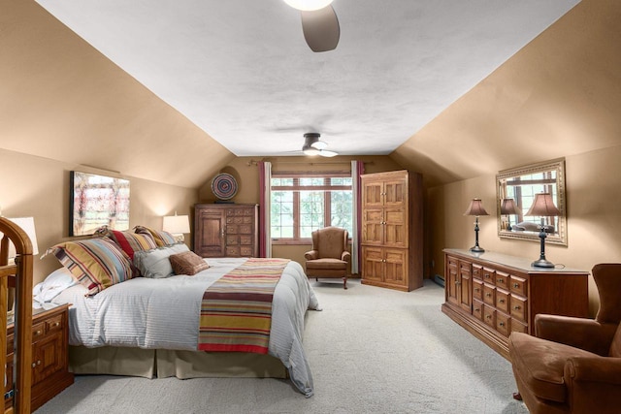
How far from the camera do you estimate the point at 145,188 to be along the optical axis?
4.86 m

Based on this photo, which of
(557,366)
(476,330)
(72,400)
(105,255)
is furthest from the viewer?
(476,330)

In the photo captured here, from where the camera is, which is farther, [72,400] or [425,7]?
[72,400]

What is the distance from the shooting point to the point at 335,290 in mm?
5672

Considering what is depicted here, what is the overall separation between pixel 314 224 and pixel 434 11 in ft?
17.3

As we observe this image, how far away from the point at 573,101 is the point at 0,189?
4454mm

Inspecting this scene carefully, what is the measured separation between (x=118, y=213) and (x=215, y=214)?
2.27 m

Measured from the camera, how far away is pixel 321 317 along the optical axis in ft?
13.8

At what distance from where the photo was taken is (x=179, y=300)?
2660 mm

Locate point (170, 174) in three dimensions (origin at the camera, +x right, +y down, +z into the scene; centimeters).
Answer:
(-225, -53, 534)

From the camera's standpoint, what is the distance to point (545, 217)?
11.0 ft

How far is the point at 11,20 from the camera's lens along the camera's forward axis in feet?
6.23

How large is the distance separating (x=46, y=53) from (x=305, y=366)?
2823 mm

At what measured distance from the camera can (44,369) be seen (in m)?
2.36

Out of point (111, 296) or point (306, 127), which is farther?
point (306, 127)

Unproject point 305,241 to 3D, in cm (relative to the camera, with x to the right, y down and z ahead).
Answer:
(-11, 73, 695)

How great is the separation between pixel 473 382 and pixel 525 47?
8.44 ft

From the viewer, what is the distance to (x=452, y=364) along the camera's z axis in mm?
2926

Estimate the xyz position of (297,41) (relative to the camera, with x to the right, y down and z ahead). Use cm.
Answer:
(-9, -120, 240)

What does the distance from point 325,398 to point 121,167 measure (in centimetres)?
352

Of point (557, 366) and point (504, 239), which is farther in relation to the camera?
point (504, 239)

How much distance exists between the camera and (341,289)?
575 centimetres

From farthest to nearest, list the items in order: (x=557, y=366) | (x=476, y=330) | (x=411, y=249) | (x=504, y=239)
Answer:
(x=411, y=249)
(x=504, y=239)
(x=476, y=330)
(x=557, y=366)
